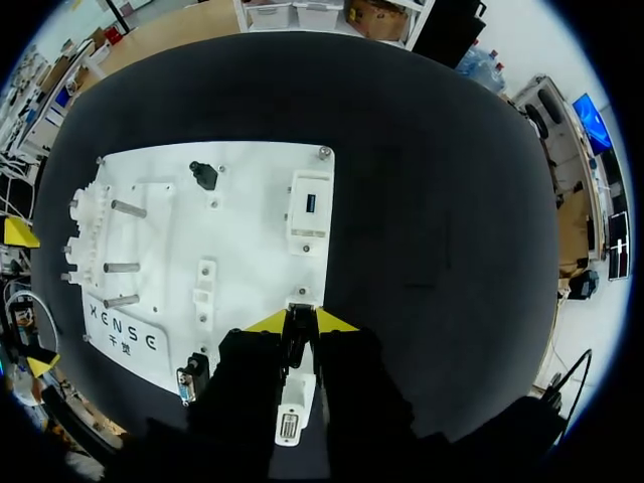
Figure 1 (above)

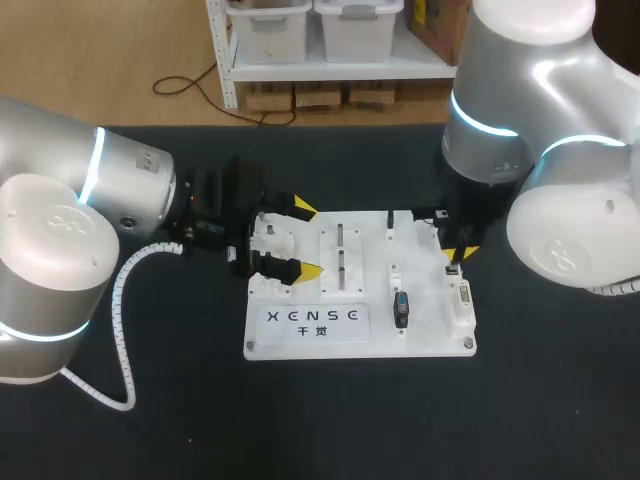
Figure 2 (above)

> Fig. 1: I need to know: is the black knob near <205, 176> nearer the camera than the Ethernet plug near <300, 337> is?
Nope.
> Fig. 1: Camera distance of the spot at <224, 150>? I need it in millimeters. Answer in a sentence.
I'd estimate 167 mm.
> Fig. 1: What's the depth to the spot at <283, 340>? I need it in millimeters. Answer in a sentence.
Its depth is about 76 mm.
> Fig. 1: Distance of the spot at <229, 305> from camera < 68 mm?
Nope.
